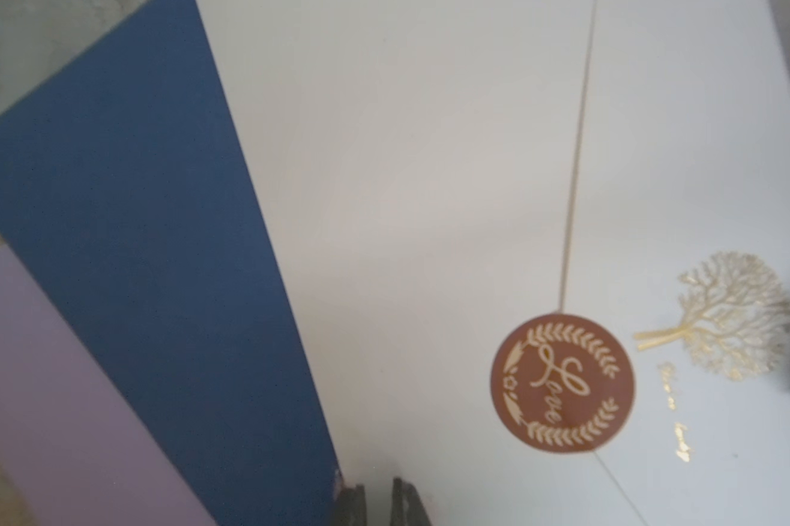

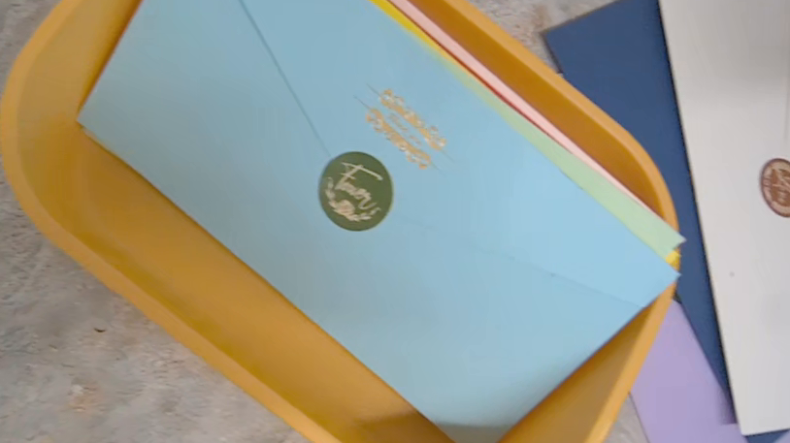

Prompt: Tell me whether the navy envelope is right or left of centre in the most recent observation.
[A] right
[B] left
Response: A

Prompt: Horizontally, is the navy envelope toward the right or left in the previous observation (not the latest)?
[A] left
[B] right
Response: A

